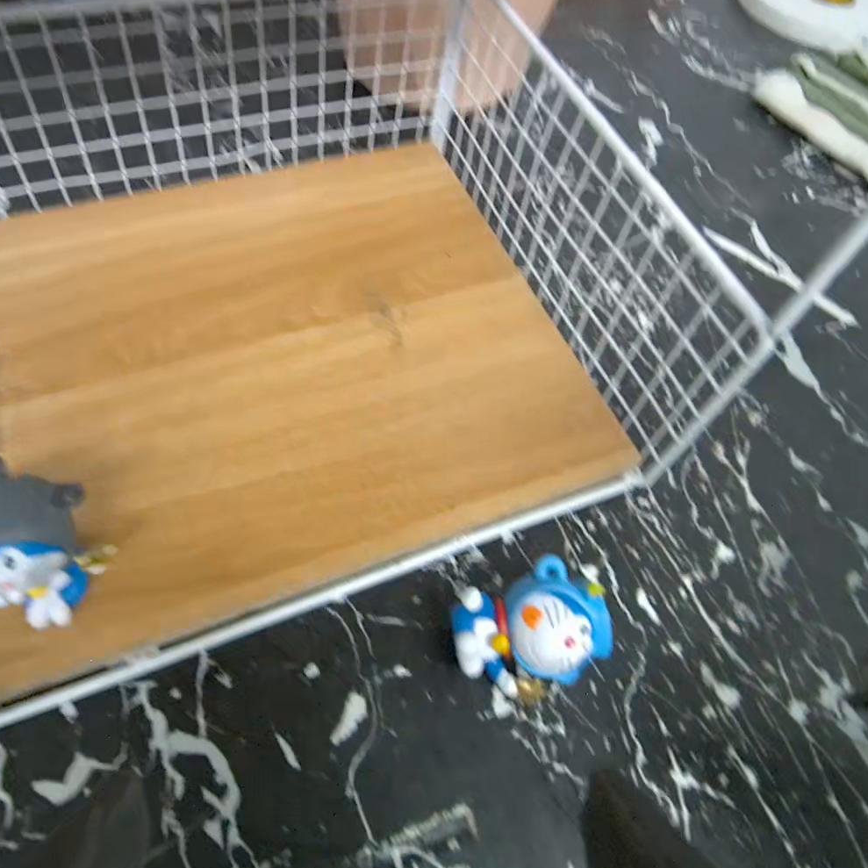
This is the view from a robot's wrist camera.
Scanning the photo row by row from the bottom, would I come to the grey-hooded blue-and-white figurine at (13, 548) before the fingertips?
No.
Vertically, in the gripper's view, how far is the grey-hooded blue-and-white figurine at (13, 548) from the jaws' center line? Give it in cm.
About 0.7 centimetres up.
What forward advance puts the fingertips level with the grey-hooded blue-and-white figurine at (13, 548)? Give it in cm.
Approx. 5.8 centimetres.
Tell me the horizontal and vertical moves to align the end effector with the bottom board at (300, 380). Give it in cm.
2.5 centimetres left and 1.5 centimetres up, then it's aligned.
